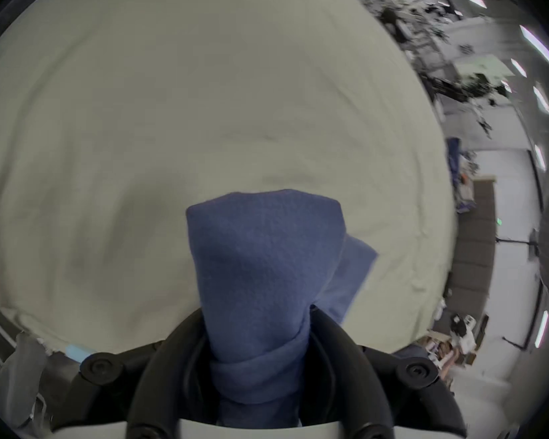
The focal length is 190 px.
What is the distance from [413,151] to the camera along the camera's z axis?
0.397 metres

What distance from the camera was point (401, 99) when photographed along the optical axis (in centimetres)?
38.1

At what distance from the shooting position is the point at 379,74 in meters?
0.319

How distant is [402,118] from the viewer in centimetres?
36.7

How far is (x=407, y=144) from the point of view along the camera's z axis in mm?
368
